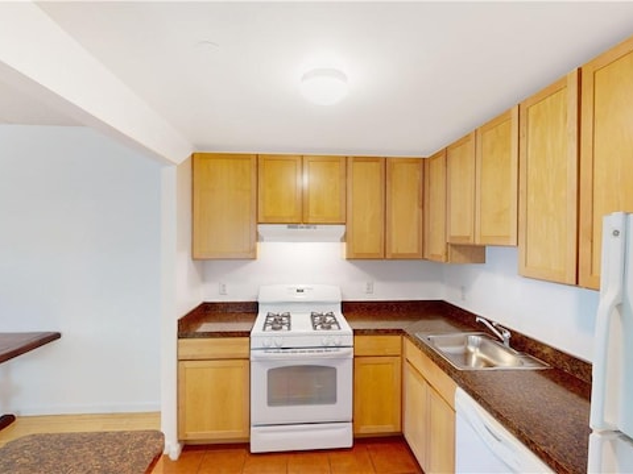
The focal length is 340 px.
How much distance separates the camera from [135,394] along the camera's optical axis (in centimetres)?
300

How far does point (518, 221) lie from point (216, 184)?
2.16 metres

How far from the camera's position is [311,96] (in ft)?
4.90

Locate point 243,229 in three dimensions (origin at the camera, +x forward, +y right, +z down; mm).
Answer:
(2803, -612, -63)

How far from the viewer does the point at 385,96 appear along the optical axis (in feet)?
5.65

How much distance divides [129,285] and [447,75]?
9.58 feet

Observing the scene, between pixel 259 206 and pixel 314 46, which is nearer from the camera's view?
pixel 314 46

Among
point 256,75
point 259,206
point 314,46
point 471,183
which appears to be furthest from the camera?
point 259,206

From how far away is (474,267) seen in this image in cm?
271

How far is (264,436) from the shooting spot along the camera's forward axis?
95.2 inches

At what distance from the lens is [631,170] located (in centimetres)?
111

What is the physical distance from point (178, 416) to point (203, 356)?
1.53ft

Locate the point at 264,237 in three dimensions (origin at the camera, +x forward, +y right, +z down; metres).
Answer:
(2.80, -0.43, 0.00)

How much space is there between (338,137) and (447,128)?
743 millimetres

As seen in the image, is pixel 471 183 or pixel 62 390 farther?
pixel 62 390

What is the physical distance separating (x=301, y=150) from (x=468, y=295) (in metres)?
1.83

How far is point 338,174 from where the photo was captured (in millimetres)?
2874

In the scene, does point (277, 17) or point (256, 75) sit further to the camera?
point (256, 75)

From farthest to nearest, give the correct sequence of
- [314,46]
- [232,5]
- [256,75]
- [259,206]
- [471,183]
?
1. [259,206]
2. [471,183]
3. [256,75]
4. [314,46]
5. [232,5]

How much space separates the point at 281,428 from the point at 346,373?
608mm

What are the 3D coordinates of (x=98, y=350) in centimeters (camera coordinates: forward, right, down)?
(296, -193, 101)

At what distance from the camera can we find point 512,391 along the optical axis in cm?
147

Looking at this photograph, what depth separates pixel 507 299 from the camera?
2.28 m
